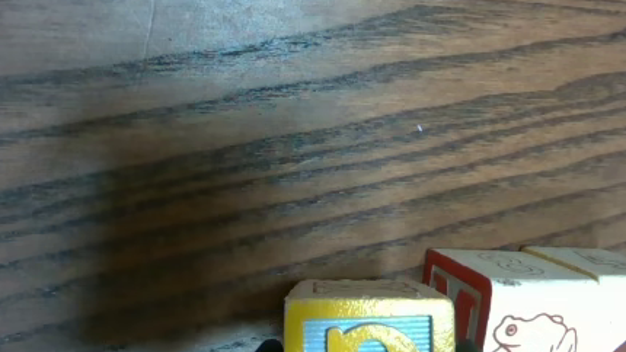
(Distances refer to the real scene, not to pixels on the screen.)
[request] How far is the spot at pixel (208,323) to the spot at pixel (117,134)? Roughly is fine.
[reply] 47 millimetres
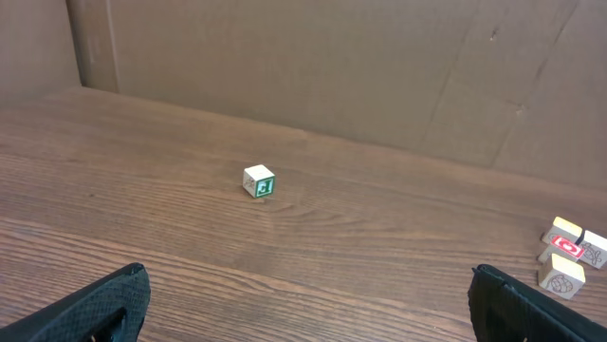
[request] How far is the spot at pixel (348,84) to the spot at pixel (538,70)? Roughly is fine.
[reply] 319 millimetres
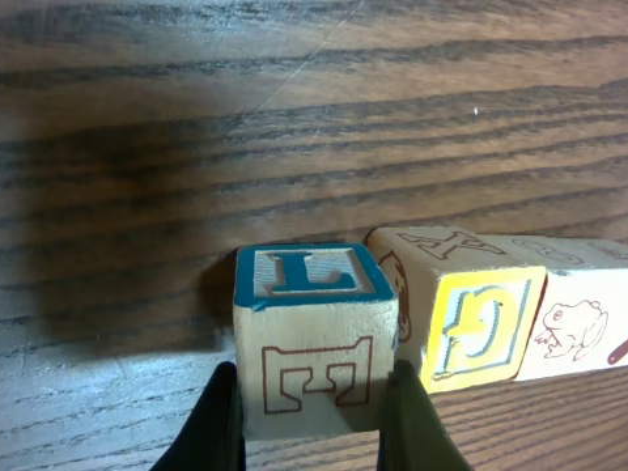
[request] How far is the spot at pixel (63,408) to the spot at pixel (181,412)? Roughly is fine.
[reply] 27 millimetres
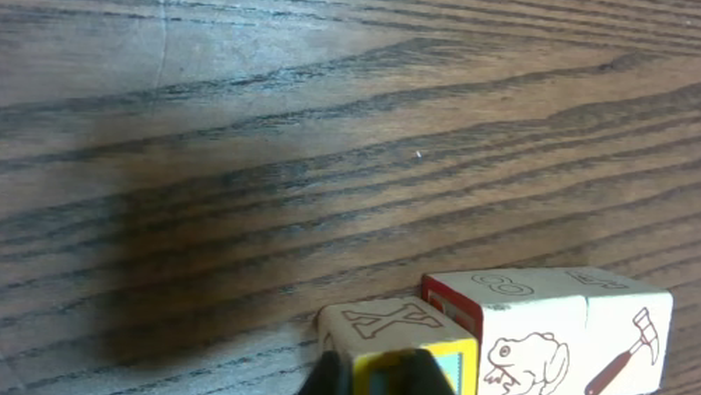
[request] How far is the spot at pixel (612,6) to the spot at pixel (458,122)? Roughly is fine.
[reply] 64 millimetres
